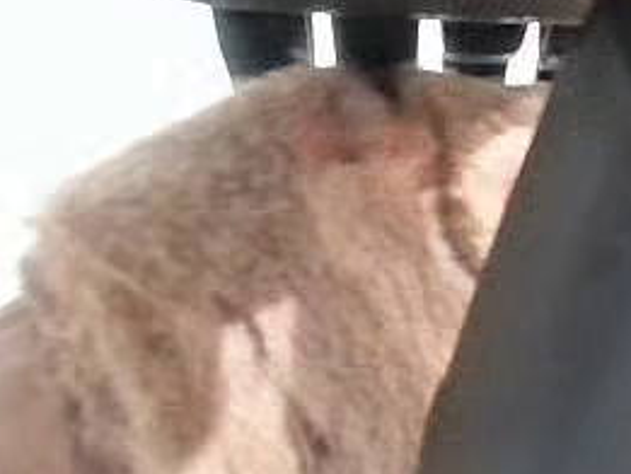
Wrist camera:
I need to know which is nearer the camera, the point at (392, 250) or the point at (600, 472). point at (600, 472)
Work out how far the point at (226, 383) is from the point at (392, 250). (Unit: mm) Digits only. 27
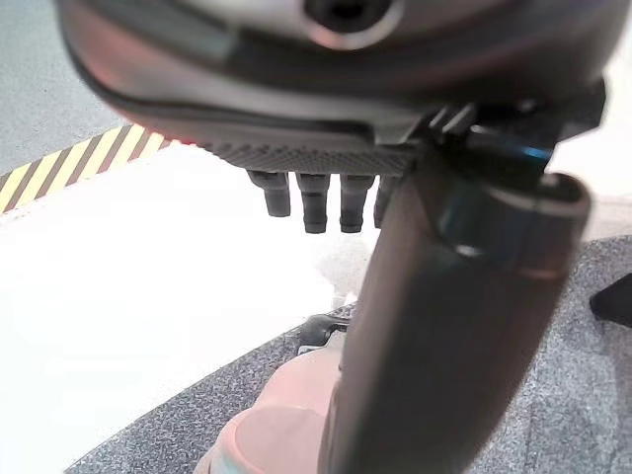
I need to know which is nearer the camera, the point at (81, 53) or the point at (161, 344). point at (81, 53)
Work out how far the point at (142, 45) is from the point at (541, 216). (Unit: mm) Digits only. 86
